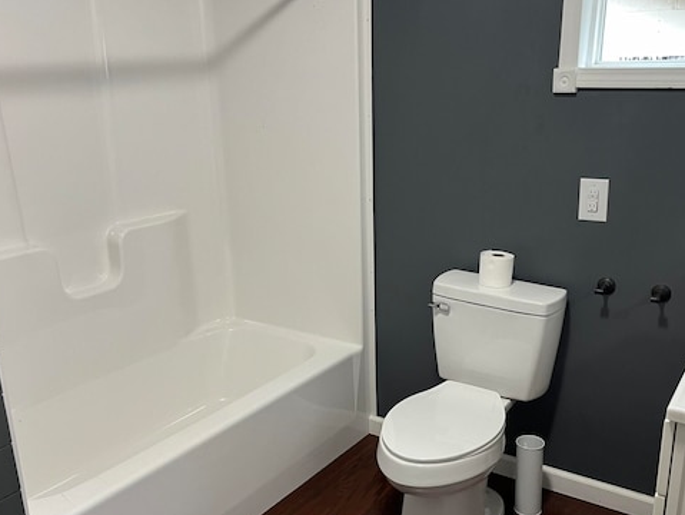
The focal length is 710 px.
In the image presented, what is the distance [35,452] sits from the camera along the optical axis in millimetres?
2294

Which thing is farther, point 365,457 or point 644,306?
point 365,457

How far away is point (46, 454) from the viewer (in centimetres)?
233

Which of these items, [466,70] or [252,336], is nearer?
[466,70]

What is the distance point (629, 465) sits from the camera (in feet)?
7.22

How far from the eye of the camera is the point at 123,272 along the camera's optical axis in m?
2.57

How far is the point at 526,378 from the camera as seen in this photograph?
2.13 meters

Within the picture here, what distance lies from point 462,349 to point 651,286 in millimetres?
596

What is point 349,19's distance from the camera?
2381 millimetres

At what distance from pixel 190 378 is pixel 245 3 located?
4.69ft

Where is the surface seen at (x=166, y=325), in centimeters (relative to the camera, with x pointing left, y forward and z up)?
(68, 277, -27)

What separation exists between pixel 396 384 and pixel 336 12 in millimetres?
1350

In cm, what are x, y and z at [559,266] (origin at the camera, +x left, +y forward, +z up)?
(-68, 218, -3)

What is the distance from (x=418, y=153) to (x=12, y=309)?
1390 mm

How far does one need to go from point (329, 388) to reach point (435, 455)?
2.33 feet

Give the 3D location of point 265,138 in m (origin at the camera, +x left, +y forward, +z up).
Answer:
(0.29, 2.70, 0.45)

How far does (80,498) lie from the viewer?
5.76ft

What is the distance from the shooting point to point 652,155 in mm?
1951

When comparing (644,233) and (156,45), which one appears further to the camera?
(156,45)

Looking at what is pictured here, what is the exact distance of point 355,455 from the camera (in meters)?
2.66

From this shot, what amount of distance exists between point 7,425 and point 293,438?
106 cm
